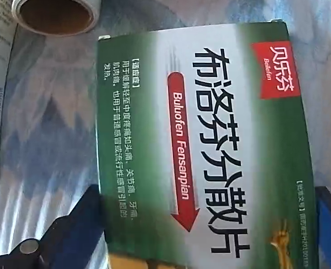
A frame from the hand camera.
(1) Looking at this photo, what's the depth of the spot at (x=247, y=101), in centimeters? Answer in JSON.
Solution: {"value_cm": 10.6}
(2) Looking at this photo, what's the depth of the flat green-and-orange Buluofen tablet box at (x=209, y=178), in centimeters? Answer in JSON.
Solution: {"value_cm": 10.4}
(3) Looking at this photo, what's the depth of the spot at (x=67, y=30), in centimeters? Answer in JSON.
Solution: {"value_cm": 14.4}
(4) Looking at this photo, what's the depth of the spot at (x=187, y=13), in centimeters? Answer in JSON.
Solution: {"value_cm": 14.4}
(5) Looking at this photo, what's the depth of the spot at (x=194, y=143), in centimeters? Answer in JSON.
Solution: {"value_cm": 10.7}
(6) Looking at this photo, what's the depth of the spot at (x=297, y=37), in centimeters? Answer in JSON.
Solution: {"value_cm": 13.3}
